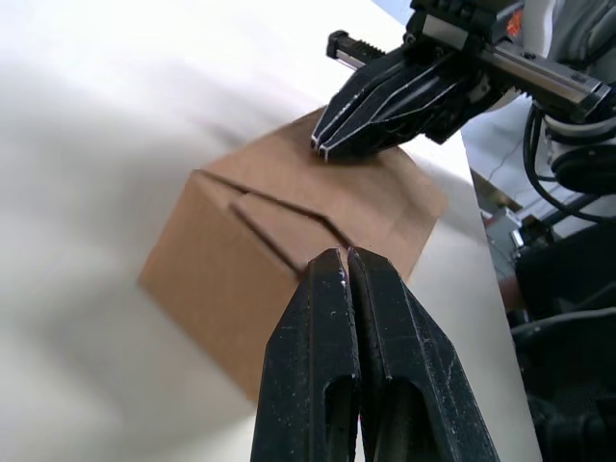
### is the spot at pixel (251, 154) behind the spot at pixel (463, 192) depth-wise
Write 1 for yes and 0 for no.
0

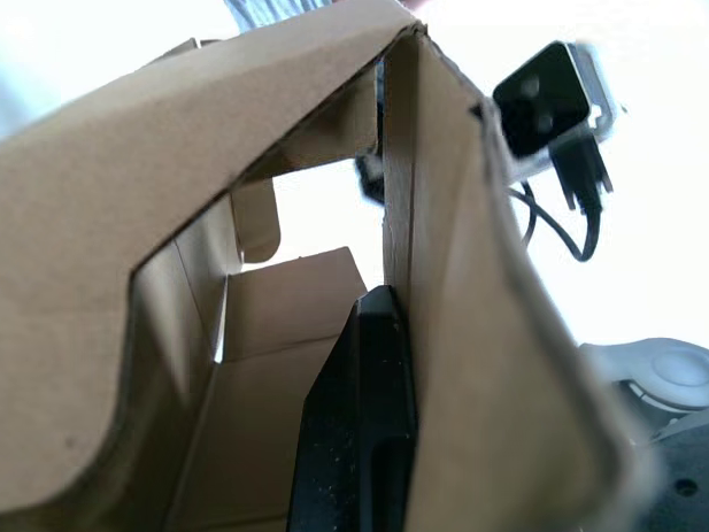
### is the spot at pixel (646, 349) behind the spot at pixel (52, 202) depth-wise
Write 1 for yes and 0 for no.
1

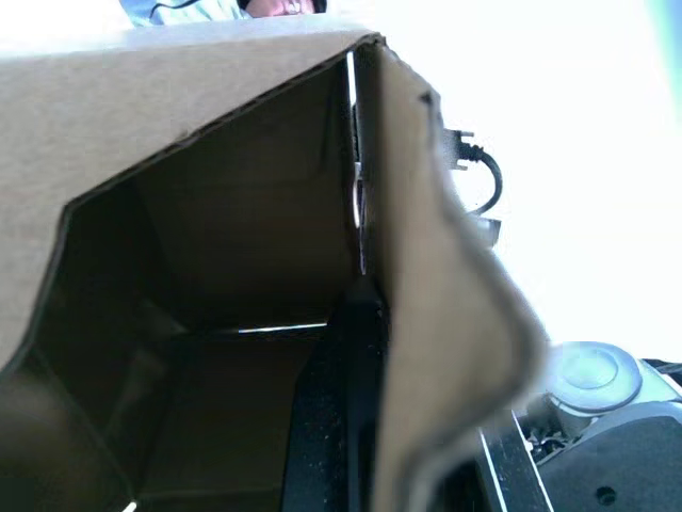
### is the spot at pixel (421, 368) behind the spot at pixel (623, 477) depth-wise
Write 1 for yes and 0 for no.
0

